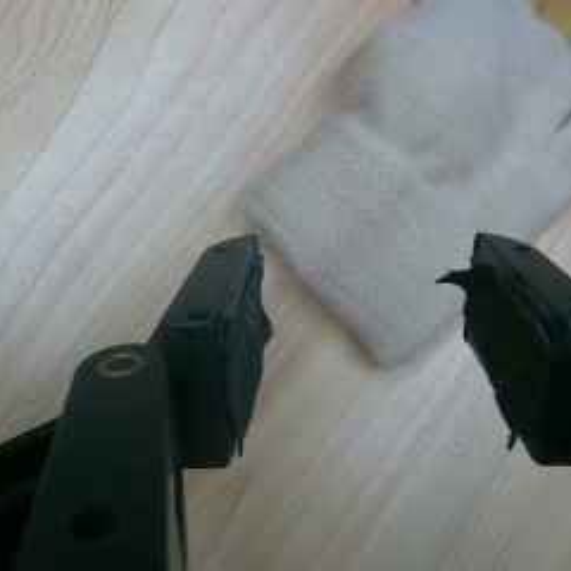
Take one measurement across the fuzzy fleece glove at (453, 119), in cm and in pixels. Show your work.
Physical span ≈ 9.1 cm
Endpoints: (375, 39), (553, 221)
Span in pixels = sqrt((553 - 375)^2 + (221 - 39)^2) = 255 px
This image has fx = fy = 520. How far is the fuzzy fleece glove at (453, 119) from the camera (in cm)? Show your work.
Distance from the camera = focal length * physical span / span in pixels = 520 * 9.1 / 255 = 18.6 cm
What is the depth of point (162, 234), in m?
0.169
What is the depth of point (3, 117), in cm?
16.6
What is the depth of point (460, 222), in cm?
17.2
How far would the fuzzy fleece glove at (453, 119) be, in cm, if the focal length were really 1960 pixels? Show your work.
Distance from the camera = focal length * physical span / span in pixels = 1960 * 9.1 / 255 = 69.9 cm
